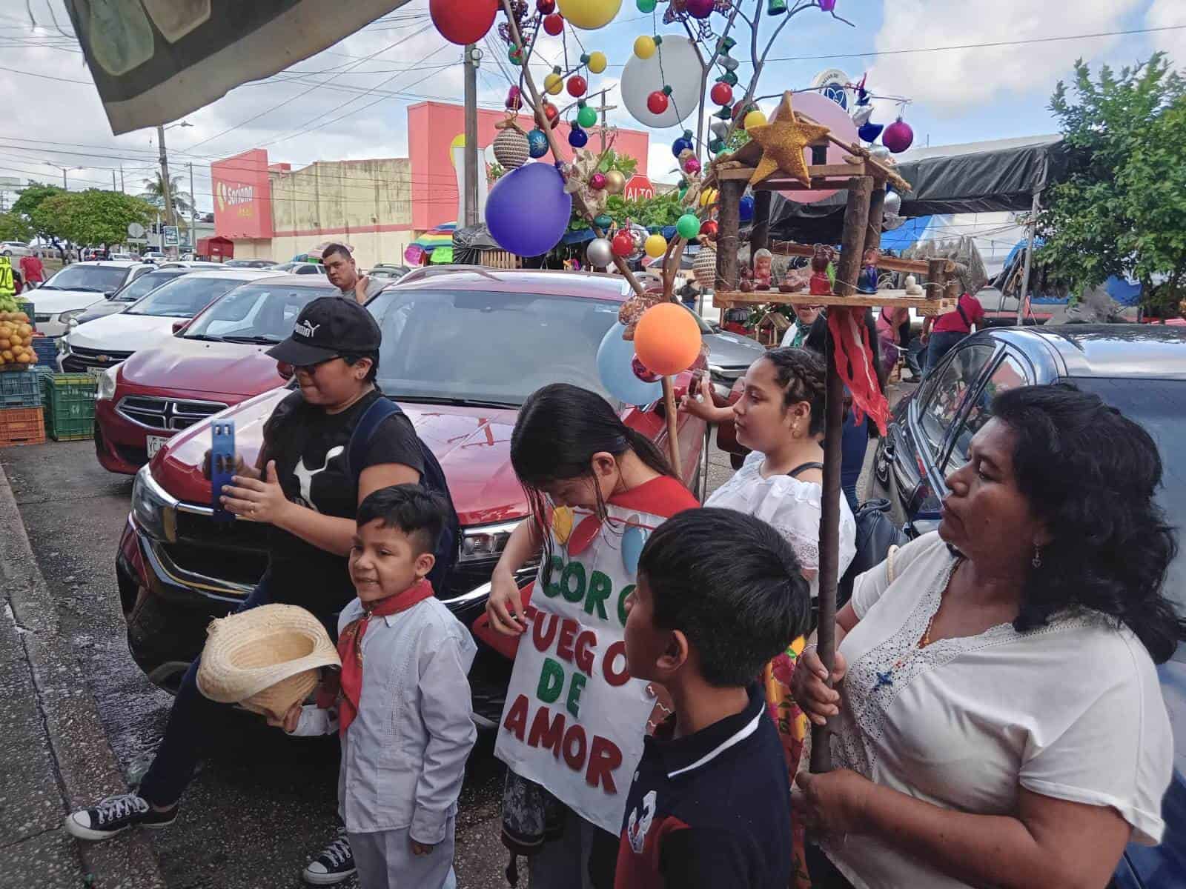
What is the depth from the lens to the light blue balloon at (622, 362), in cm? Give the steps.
Edges: (609, 328), (656, 401)
True size across the line of sight: about 29.7 cm
Size in pixels = sqrt((656 - 609)^2 + (401 - 328)^2) = 87 px
Focal length: about 800 px
Distance from the camera = focal length * true size / size in pixels = 800 * 29.7 / 87 = 273.1 cm
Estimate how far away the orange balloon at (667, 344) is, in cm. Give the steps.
Edges: (665, 302), (665, 377)
True size across the line of sight: about 18.7 cm
Size in pixels = 377 - 302 = 75 px
Distance from the camera = focal length * true size / size in pixels = 800 * 18.7 / 75 = 199.5 cm
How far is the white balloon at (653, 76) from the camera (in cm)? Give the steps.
Edges: (664, 35), (663, 128)
True size across the line of sight: about 28.8 cm
Size in pixels = sqrt((664 - 663)^2 + (128 - 35)^2) = 93 px
Distance from the camera = focal length * true size / size in pixels = 800 * 28.8 / 93 = 247.7 cm
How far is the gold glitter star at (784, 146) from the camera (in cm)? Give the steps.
Edges: (789, 92), (789, 177)
True size across the line of sight: about 15.4 cm
Size in pixels = 177 - 92 = 85 px
Distance from the camera = focal length * true size / size in pixels = 800 * 15.4 / 85 = 144.9 cm
